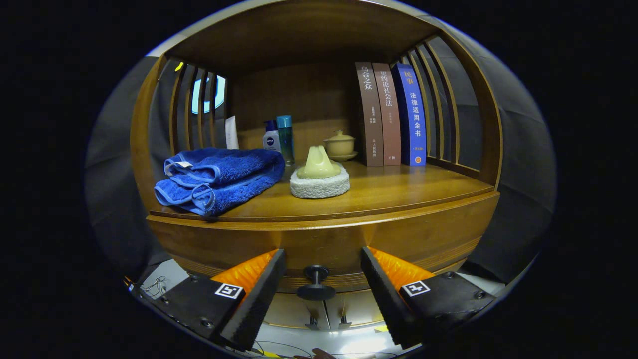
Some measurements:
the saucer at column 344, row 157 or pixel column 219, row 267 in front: Pixel column 219, row 267
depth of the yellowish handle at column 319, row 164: 19 centimetres
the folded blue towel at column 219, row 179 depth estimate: 16 centimetres
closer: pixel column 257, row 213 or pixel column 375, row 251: Pixel column 375, row 251
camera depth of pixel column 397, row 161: 31 centimetres
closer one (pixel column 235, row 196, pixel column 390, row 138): Pixel column 235, row 196
